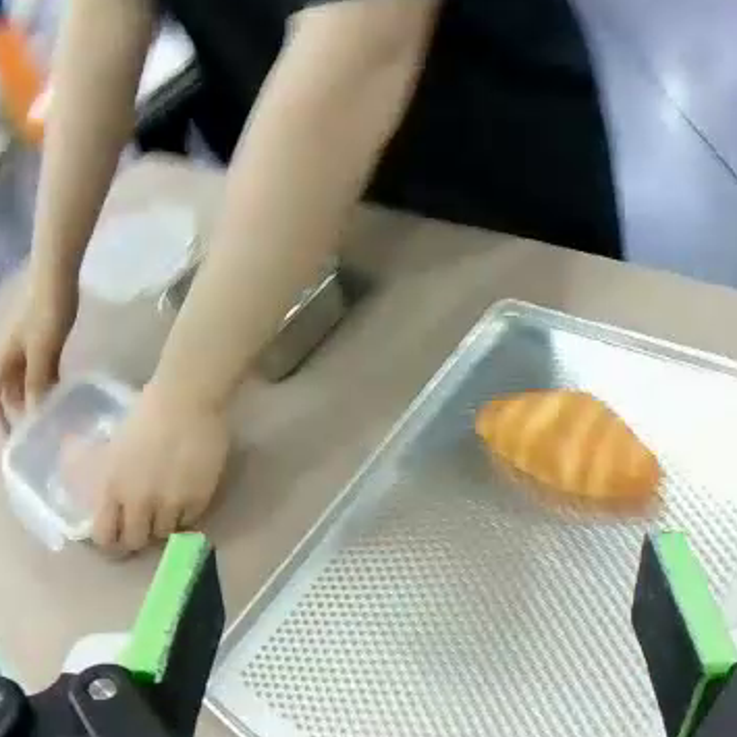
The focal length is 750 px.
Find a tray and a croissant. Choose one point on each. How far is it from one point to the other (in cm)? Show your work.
Tray: at (449, 652), depth: about 44.8 cm
Croissant: at (571, 443), depth: about 47.8 cm
Difference in the image plane: about 15.4 cm
Depth difference = 47.8 - 44.8 = 3.0 cm
Straight-line distance = sqrt(difference in the image plane^2 + depth difference^2) = sqrt(15.4^2 + 3.0^2) = 15.7 cm
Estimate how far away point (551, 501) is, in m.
0.50
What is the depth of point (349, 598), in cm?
50.0
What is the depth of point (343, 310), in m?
0.70
